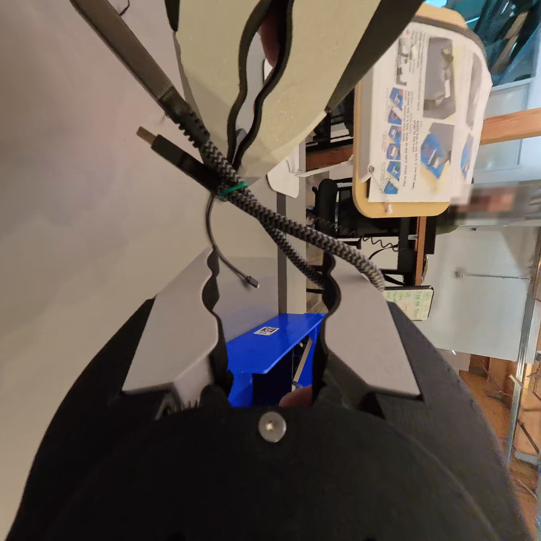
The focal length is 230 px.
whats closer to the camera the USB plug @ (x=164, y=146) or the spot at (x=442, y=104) USB plug @ (x=164, y=146)
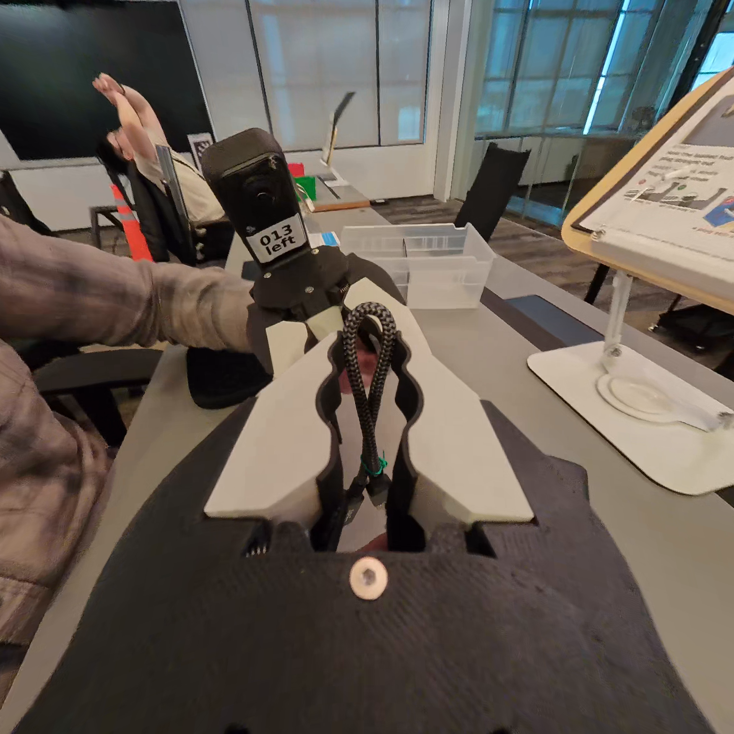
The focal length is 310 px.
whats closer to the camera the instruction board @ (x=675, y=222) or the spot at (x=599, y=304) instruction board @ (x=675, y=222)
